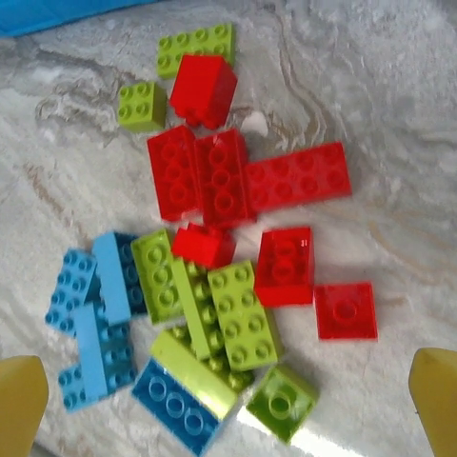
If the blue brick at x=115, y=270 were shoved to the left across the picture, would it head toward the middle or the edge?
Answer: The edge.
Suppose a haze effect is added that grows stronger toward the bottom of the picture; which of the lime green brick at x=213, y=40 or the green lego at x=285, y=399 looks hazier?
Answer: The green lego.
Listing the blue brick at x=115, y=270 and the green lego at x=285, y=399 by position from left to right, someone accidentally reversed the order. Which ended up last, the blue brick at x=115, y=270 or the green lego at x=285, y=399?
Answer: The blue brick.
